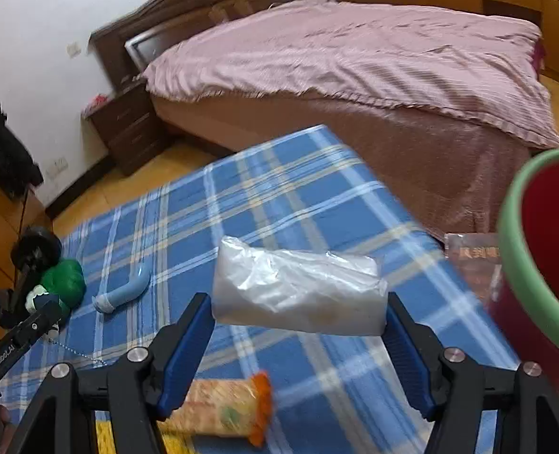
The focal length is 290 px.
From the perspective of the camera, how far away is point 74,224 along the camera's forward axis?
155.5 centimetres

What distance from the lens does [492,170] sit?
0.476m

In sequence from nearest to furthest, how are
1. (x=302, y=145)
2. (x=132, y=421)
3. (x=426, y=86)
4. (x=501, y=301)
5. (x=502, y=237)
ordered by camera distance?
(x=132, y=421) < (x=502, y=237) < (x=501, y=301) < (x=302, y=145) < (x=426, y=86)

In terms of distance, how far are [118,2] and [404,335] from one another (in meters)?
2.363

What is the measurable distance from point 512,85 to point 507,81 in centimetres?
1.5

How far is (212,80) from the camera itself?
1068 millimetres

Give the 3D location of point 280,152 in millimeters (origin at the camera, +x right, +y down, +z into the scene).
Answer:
(0, -95, 366)

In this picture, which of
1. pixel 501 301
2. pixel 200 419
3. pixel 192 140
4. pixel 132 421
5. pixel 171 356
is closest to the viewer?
pixel 132 421

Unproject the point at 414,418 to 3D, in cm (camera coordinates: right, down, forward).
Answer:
(8.0, 11.6, 13.4)

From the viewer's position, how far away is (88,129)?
1.654 metres

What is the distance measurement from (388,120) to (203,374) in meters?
0.621

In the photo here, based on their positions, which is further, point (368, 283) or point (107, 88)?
point (107, 88)

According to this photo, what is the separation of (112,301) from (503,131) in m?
0.682

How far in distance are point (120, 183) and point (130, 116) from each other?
17.24 inches

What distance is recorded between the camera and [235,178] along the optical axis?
35.3 centimetres

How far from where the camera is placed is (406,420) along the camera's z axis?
0.444ft

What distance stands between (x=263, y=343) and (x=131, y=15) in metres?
2.248

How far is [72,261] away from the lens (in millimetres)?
304

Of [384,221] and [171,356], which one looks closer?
[171,356]

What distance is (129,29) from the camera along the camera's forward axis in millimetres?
1491

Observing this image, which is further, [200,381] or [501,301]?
[501,301]

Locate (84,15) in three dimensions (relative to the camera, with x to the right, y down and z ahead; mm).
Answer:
(-1348, -1410, 1238)

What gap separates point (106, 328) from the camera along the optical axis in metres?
0.245
